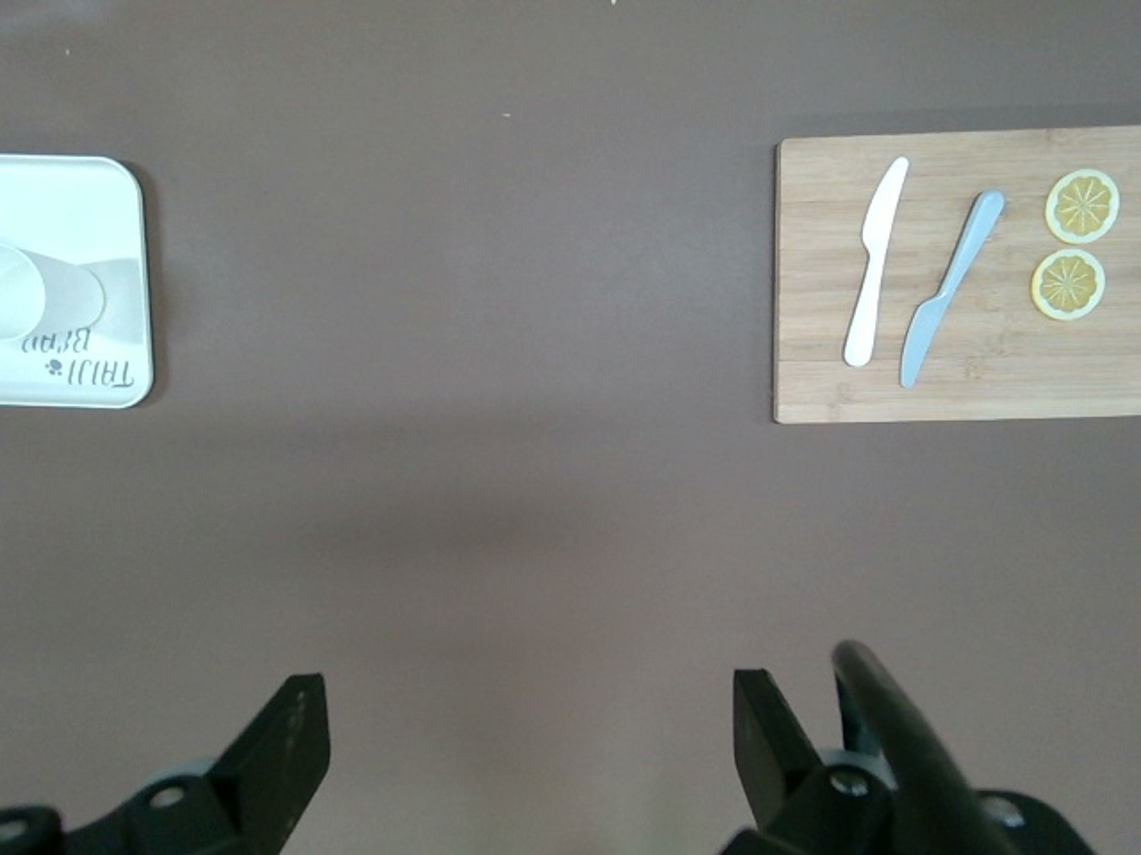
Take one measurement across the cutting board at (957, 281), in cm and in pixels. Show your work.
True size ≈ 23.7 cm
Edge pixels: (957, 132), (957, 419)
Size in the image = 419 - 132 = 287 px
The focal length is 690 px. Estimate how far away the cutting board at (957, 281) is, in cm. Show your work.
Depth = focal length · true size / size in the image = 690 · 23.7 / 287 = 57.0 cm
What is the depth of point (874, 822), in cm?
9.9
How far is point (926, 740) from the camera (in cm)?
10.7
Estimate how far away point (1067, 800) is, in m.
0.655
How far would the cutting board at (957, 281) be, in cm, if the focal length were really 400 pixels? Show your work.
Depth = focal length · true size / size in the image = 400 · 23.7 / 287 = 33.0 cm
